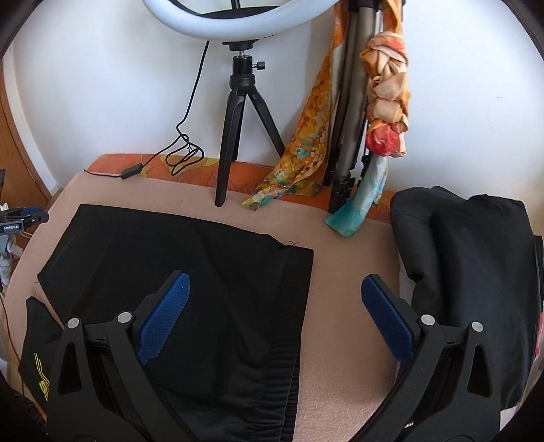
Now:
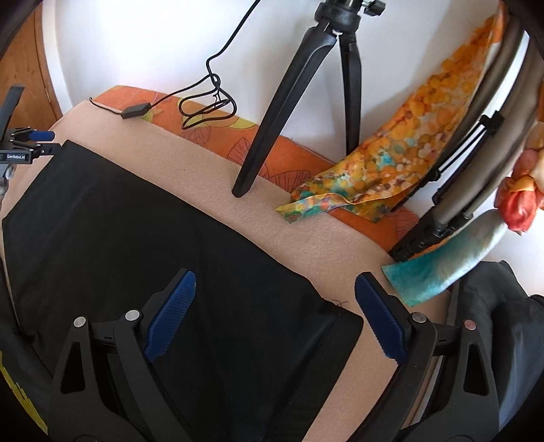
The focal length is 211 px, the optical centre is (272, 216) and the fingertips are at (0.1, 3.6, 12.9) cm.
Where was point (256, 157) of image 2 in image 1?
[222, 178]
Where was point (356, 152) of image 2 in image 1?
[284, 155]
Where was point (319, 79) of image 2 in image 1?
[249, 118]
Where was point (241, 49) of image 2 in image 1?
[196, 113]
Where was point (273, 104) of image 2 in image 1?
[223, 143]
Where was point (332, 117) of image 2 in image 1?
[265, 139]
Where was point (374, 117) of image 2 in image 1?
[289, 130]
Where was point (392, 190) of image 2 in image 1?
[311, 169]
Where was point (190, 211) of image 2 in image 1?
[192, 221]
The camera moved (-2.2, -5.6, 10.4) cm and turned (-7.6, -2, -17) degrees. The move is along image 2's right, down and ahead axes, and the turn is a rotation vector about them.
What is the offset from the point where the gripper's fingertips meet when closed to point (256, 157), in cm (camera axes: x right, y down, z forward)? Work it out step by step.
Same point in image 1: (222, 178)
Lens distortion: small
With the camera's turn undone = (222, 178) rotated by (7.6, 2, 17) degrees = (246, 136)
Shift in y = 136 - 157 = -21 px
Pixels from centre = 136 - 216 = -80 px
Depth = (focal length × move down - pixels from centre × move ahead) / shift = (211 × (-5.6) - (-80) × 10.4) / (-21) = (-1181.6 - (-832)) / (-21) = -349.6 / (-21) = 16.6 cm
Right of the camera = (x - centre x) × depth / focal length = (256 - 272) × 16.6 / 211 = -1.3 cm
Down from the camera = (y - centre y) × depth / focal length = (157 - 216) × 16.6 / 211 = -4.6 cm
From the fingertips = (right, down, depth) - fingertips = (-1.3, -4.6, 16.6) - (0.1, 3.6, 12.9) = (-1.4, -8.2, 3.7) cm
Between the fingers? no
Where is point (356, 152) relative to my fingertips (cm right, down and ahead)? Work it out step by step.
Same point in image 1: (284, 155)
Lens distortion: too large to triangulate
Depth by eye ≈ 18.4 cm
Right of the camera ≈ 8.0 cm
Down from the camera ≈ -6.1 cm
From the fingertips = (right, down, depth) - fingertips = (8.0, -6.1, 18.4) - (0.1, 3.6, 12.9) = (7.9, -9.7, 5.5) cm
Between the fingers? no
